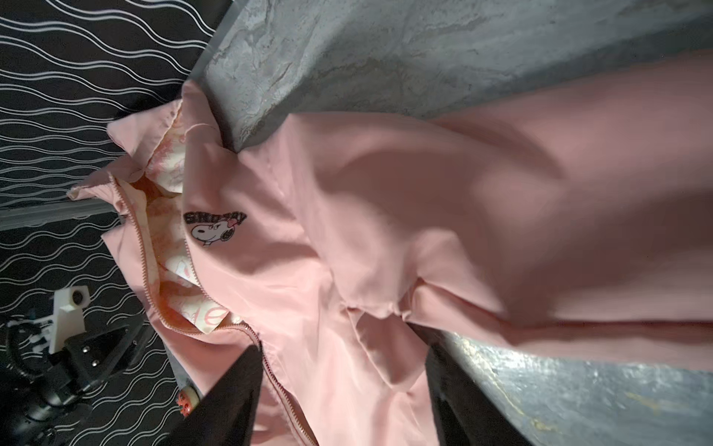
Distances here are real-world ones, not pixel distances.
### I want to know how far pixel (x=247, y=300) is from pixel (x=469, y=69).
A straight line from pixel (x=247, y=300) to pixel (x=469, y=69) would be 25.0 cm long.

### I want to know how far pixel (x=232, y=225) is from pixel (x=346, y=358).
A straight line from pixel (x=232, y=225) to pixel (x=346, y=358) would be 14.7 cm long.

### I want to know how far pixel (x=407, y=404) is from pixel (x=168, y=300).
A straight line from pixel (x=407, y=404) to pixel (x=168, y=300) would be 30.9 cm long.

